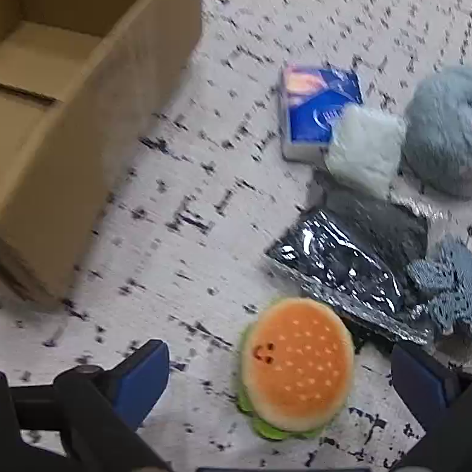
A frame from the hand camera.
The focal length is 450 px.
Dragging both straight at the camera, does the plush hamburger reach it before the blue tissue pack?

yes

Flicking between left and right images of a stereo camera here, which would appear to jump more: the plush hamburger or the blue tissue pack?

the plush hamburger

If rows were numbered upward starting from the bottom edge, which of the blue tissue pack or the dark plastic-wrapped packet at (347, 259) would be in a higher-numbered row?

the blue tissue pack

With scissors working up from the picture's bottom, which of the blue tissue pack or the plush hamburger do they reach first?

the plush hamburger

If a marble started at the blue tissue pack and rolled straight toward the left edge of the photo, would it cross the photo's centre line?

yes

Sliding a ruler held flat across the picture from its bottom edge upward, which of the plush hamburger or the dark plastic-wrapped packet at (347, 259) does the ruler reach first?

the plush hamburger

